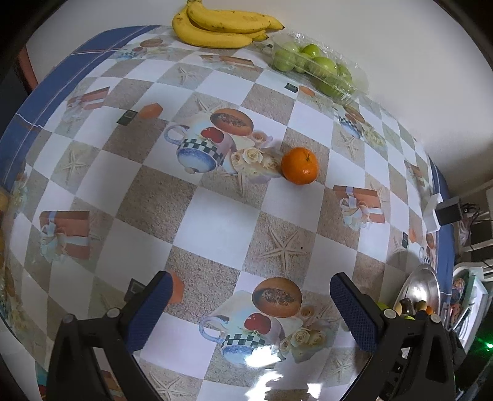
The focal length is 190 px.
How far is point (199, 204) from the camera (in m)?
0.17
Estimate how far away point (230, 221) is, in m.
0.18
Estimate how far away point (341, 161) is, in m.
0.23
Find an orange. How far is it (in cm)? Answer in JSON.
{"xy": [299, 165], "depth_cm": 17.7}
